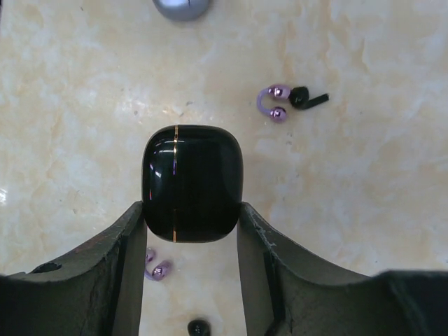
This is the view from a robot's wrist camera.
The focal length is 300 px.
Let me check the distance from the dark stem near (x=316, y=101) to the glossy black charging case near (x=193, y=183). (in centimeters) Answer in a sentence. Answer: The estimated distance from the glossy black charging case near (x=193, y=183) to the dark stem near (x=316, y=101) is 15.8 centimeters.
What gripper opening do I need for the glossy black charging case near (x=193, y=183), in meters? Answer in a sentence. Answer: Side to side, the width of the glossy black charging case near (x=193, y=183) is about 0.044 meters.
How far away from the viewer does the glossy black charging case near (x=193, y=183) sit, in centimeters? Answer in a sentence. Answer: Measured from the camera, the glossy black charging case near (x=193, y=183) is 12.8 centimeters away.
